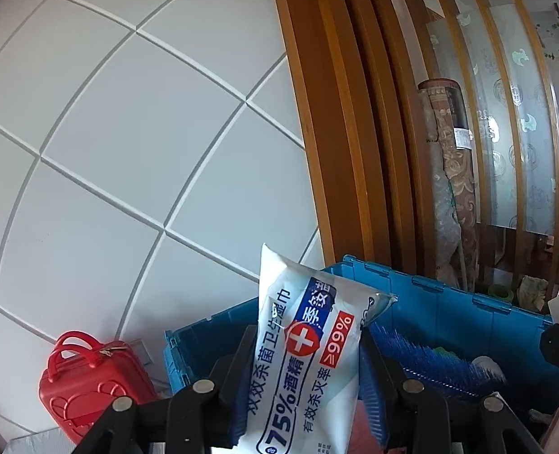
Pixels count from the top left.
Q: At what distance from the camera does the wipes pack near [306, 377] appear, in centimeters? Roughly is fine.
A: 9 centimeters
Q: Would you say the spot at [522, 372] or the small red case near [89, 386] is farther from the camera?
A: the small red case near [89, 386]
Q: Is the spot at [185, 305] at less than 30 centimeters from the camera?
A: no
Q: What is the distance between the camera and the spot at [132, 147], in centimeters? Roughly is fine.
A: 62 centimeters
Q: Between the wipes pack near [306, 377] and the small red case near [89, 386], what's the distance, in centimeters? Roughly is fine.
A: 60 centimeters
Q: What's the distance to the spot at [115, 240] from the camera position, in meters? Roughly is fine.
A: 0.62 meters
